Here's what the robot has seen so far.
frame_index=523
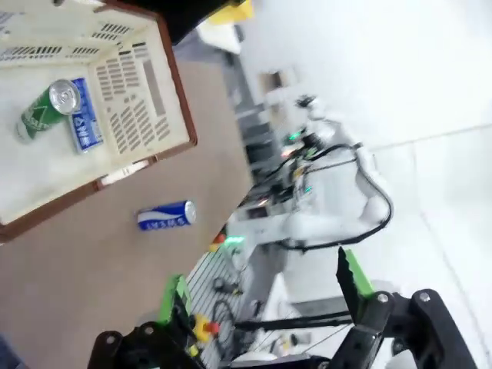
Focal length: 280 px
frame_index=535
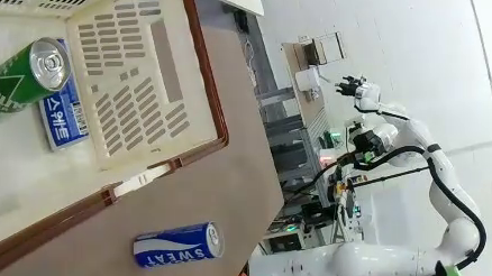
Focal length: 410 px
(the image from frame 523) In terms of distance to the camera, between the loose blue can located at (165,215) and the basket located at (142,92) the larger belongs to the loose blue can.
